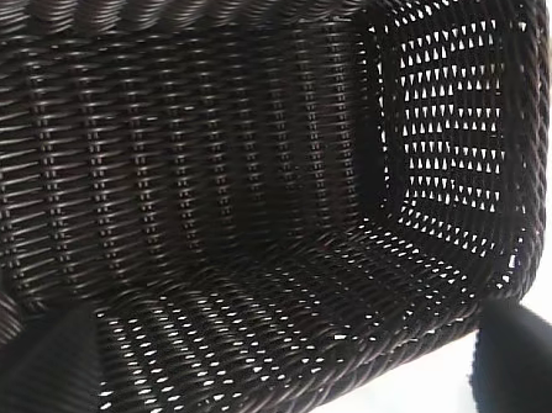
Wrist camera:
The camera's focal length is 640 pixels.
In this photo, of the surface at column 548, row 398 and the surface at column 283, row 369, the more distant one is the surface at column 283, row 369.
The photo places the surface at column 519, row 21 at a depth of 10.7 inches.
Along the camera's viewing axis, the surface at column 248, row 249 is 12.8 inches out.
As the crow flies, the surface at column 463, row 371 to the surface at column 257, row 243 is 9.2 inches.
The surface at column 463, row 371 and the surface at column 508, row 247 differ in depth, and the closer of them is the surface at column 508, row 247.
